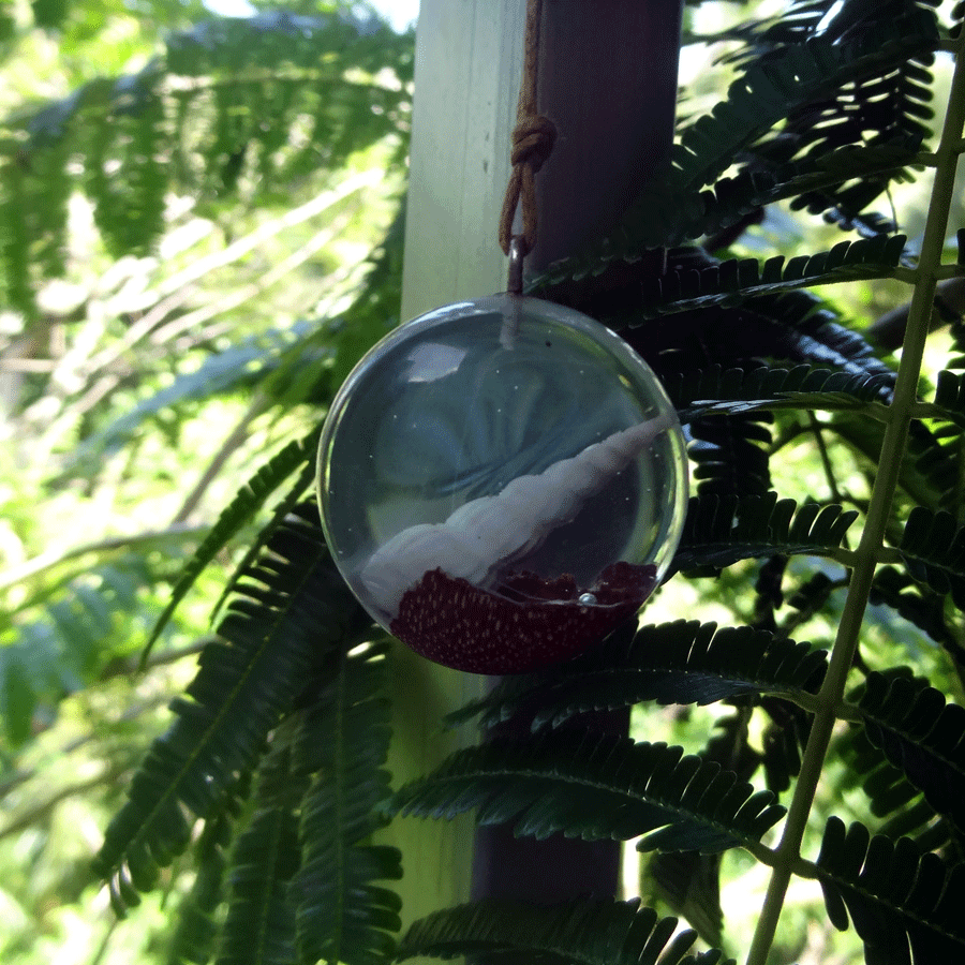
* **the clear resin sphere est. width:** 3.8 cm
* **nearer of the loop knot in cord at (x=533, y=142) and the green fern leaf at (x=229, y=703):** The loop knot in cord
* **longest side of the red coral piece inside orb at (x=516, y=617):** 2.6 cm
* **the fern frond at (x=754, y=121)/the clear resin sphere closer to camera:** The clear resin sphere
